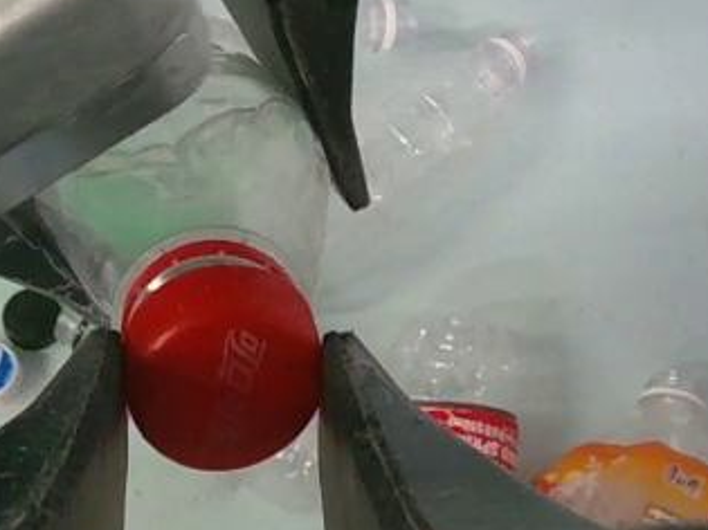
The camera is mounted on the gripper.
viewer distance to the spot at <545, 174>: 57 cm
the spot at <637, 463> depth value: 46 cm
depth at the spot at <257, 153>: 21 cm
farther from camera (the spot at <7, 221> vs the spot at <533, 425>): The spot at <533, 425>
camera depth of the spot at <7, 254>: 18 cm
